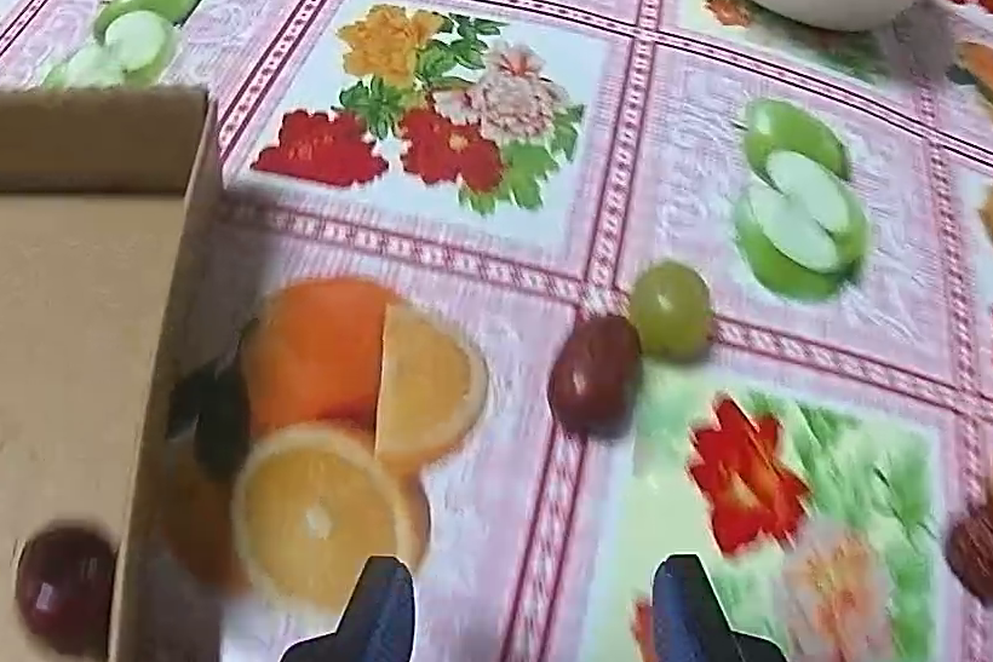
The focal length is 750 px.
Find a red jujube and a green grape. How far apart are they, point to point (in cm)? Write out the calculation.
Red jujube: pixel (593, 374), depth ≈ 17.5 cm
Green grape: pixel (669, 309), depth ≈ 18.5 cm
Difference across the image ≈ 2.6 cm
Depth difference = 18.5 − 17.5 = 1.0 cm
Straight-line distance = √(difference across the image² + depth difference²) = √(2.6² + 1.0²) = 2.8 cm
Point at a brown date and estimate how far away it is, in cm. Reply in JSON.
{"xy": [991, 548], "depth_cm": 16.6}
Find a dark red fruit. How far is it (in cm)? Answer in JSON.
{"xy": [63, 574], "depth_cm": 12.1}
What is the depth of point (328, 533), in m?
0.162
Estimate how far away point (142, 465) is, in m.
0.129
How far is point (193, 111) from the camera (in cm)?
17.2
